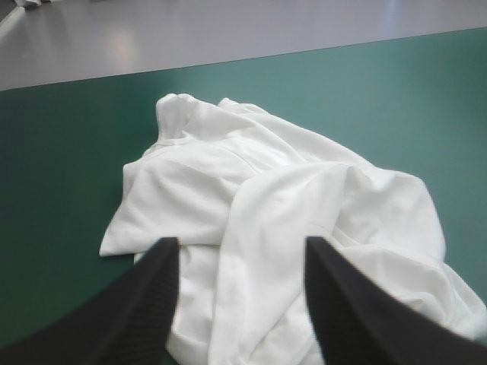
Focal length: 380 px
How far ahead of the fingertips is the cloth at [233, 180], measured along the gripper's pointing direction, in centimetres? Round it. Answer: Approx. 26 cm.
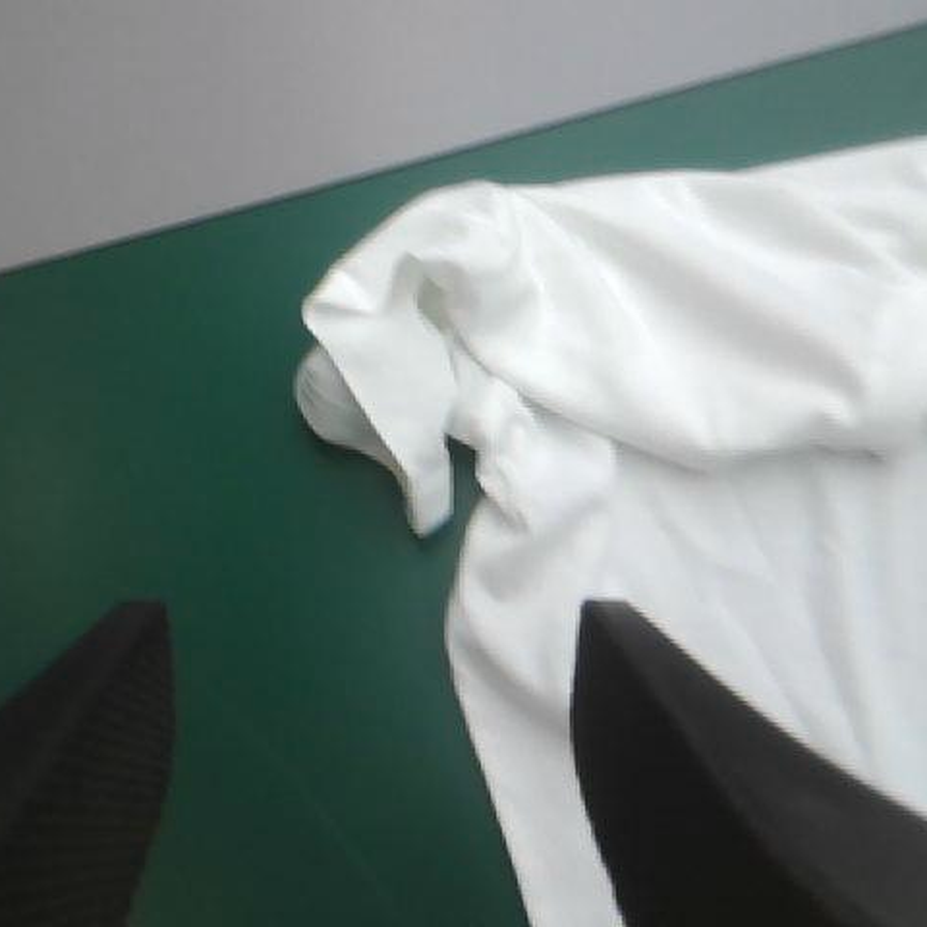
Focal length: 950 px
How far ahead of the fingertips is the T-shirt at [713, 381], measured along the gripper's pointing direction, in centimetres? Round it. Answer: Approx. 24 cm.
